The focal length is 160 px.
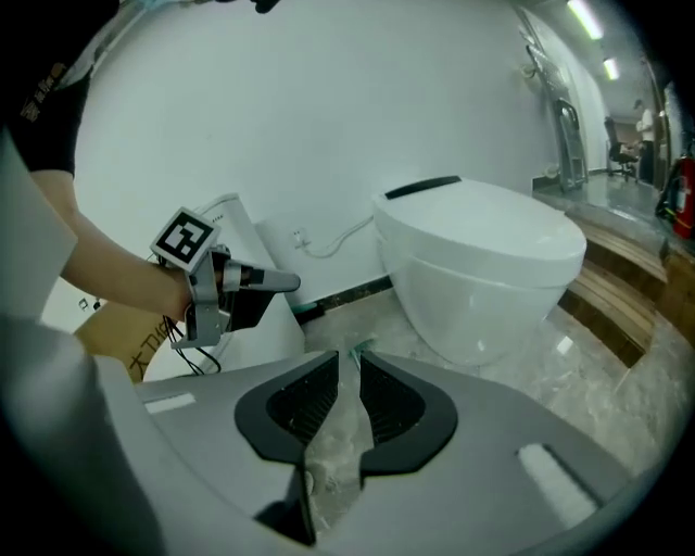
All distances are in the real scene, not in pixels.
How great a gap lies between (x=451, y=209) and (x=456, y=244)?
5.52 inches

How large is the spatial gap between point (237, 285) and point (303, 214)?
0.542 m

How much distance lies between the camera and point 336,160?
0.578 m

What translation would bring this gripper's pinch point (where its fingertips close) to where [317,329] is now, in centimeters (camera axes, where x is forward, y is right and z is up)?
(68.9, -14.6, -23.2)

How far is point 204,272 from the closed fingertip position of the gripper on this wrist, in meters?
0.175

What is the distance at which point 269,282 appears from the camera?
213 millimetres

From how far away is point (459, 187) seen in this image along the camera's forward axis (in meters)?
0.416

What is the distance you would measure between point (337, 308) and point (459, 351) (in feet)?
2.072

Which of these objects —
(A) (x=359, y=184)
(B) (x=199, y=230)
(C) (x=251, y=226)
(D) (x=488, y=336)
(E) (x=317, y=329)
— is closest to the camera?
(B) (x=199, y=230)

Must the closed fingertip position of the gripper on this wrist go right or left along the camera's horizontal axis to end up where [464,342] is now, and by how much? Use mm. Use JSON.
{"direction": "right", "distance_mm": 299}

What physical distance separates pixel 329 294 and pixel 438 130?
0.972m

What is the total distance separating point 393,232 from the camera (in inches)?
15.76

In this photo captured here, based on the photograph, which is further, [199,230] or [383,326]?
[383,326]

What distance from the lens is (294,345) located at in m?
0.628

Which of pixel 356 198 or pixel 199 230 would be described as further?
pixel 356 198

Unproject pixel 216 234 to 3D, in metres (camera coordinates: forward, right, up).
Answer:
(0.167, -0.161, 0.048)

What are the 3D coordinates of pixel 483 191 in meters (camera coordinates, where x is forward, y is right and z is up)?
(0.353, 0.379, 0.228)

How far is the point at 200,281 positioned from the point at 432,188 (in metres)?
0.601

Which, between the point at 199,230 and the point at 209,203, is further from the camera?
the point at 209,203

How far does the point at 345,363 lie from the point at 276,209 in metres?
0.684

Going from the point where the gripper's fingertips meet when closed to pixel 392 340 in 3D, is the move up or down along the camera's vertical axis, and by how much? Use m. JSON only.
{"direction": "down", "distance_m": 0.215}

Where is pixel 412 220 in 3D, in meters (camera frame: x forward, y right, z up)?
(0.329, 0.137, 0.112)

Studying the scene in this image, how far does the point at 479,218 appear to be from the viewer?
0.845ft

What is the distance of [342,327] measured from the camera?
29.95 inches

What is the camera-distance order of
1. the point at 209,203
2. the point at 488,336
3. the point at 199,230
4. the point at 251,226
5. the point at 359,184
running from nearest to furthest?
the point at 199,230, the point at 488,336, the point at 209,203, the point at 251,226, the point at 359,184

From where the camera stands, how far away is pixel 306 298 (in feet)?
2.798

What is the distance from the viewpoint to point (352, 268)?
815mm
